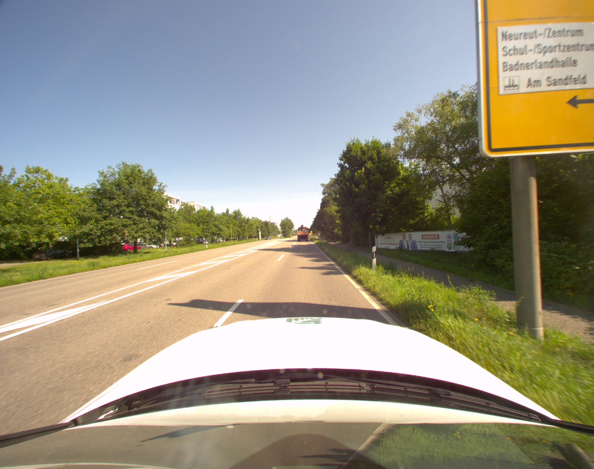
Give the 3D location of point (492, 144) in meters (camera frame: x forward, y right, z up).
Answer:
(2.98, 2.57, 1.17)

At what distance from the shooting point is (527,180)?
20.9 ft

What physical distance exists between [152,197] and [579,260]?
3466 cm

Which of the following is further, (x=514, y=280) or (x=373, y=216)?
(x=373, y=216)

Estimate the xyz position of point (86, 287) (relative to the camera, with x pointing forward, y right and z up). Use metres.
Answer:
(7.39, -7.14, -1.79)

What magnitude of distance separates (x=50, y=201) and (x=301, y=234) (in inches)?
1671

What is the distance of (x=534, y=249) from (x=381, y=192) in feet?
46.5

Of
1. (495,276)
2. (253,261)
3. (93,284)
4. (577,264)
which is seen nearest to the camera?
(577,264)

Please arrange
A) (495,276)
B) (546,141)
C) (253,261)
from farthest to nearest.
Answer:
(253,261) > (495,276) > (546,141)

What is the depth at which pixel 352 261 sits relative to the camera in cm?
972

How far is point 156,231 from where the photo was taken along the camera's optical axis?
29.0 meters

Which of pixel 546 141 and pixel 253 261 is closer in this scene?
pixel 546 141

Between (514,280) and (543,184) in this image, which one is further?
(543,184)

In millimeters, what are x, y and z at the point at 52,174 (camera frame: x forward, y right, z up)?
(33621, -37628, 8715)

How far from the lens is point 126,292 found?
615cm

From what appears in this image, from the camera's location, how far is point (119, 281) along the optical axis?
27.2 feet

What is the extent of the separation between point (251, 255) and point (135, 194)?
2068 cm

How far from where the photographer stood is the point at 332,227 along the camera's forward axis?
42927mm

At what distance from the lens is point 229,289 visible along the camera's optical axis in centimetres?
627

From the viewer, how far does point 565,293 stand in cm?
487

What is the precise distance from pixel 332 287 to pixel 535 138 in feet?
16.2

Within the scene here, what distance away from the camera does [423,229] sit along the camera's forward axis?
18097 mm

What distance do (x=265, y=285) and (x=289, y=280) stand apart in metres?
0.87
